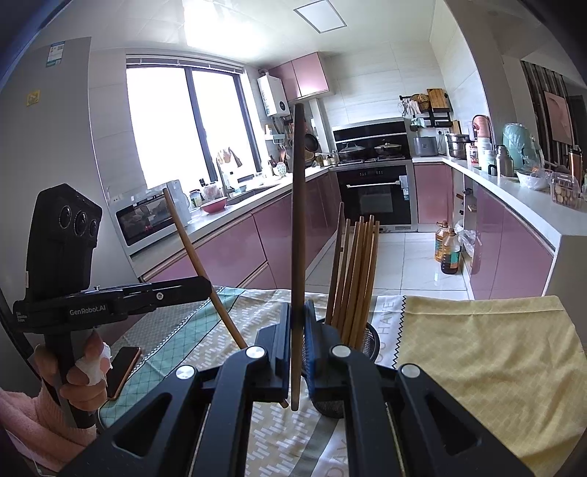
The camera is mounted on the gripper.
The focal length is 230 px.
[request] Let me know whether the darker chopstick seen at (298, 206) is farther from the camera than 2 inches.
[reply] Yes
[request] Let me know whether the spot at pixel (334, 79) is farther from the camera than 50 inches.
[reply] Yes
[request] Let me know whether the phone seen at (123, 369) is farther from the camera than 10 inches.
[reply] Yes
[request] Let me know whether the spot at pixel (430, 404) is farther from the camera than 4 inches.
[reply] No
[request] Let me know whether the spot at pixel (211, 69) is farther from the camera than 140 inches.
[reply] No
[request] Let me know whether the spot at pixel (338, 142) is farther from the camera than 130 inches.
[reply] No
